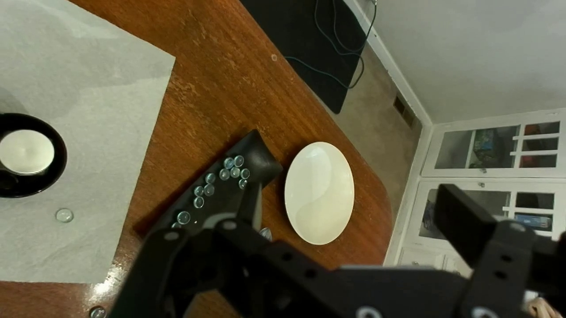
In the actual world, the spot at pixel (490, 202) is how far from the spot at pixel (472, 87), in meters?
0.79 m.
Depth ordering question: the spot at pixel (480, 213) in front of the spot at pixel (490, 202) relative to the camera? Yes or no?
Yes.
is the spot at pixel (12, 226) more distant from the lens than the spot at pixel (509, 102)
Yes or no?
No.
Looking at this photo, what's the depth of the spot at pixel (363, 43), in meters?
2.21 m.
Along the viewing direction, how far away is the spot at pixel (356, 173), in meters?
0.83 m.
